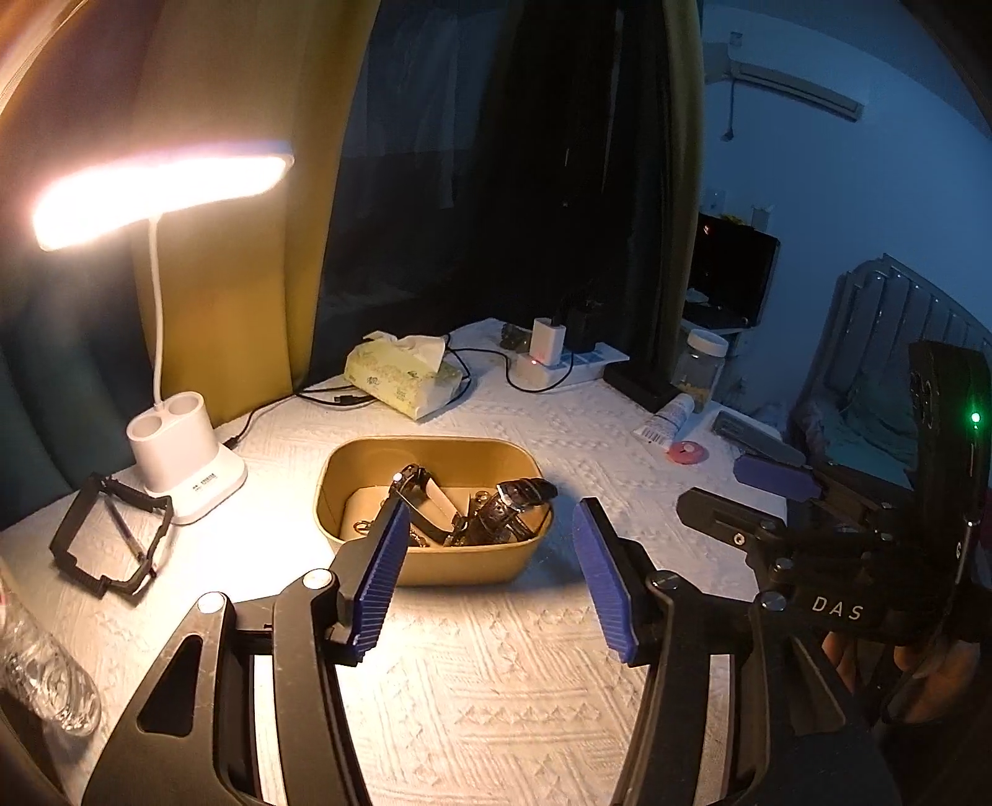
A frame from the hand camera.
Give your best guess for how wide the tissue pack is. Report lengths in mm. 87 mm
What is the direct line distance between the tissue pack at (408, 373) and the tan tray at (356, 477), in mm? 143 mm
